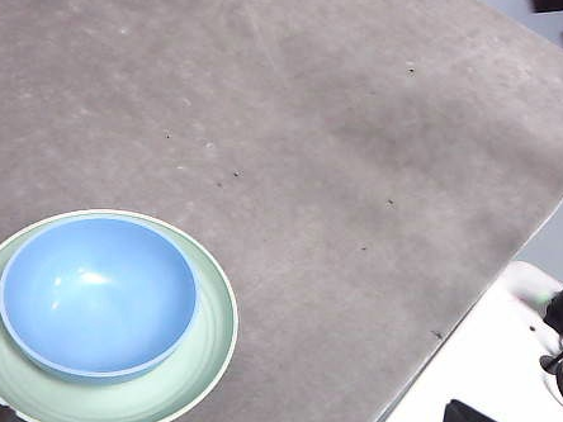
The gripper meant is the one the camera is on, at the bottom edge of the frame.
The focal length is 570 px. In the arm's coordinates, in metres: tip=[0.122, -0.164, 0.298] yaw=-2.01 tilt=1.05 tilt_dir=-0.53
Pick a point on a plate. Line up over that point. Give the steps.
Plate: pixel (211, 344)
Going straight down, the gripper lands: below the picture
Offset right in the picture ≈ 0.025 m
Offset up in the picture ≈ 0.192 m
Picture right, in the arm's axes = (cos(yaw), sin(yaw)) = (cos(-2.01), sin(-2.01)) = (-0.425, -0.905)
Picture up, in the arm's axes = (-sin(yaw), cos(yaw)) = (0.905, -0.425)
Move = offset right × picture right + offset up × picture up = 0.025 × (-0.425, -0.905) + 0.192 × (0.905, -0.425) = (0.163, -0.104) m
Target = tip + move = (0.122, -0.164) + (0.163, -0.104) = (0.285, -0.268) m
Distance to move = √(0.163² + (-0.104)²) = 0.193 m
Lined up before moving (within 0.02 m)? 0.193 ≥ 0.02, so no
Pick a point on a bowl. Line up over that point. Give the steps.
Bowl: pixel (98, 295)
Going straight down, the gripper lands: below the picture
Offset right in the picture ≈ -0.069 m
Offset up in the picture ≈ 0.233 m
Picture right, in the arm's axes = (cos(yaw), sin(yaw)) = (cos(-2.01), sin(-2.01)) = (-0.425, -0.905)
Picture up, in the arm's axes = (-sin(yaw), cos(yaw)) = (0.905, -0.425)
Move = offset right × picture right + offset up × picture up = -0.069 × (-0.425, -0.905) + 0.233 × (0.905, -0.425) = (0.240, -0.037) m
Target = tip + move = (0.122, -0.164) + (0.240, -0.037) = (0.362, -0.201) m
Distance to move = √(0.240² + (-0.037)²) = 0.243 m
Lined up before moving (within 0.02 m)? 0.243 ≥ 0.02, so no
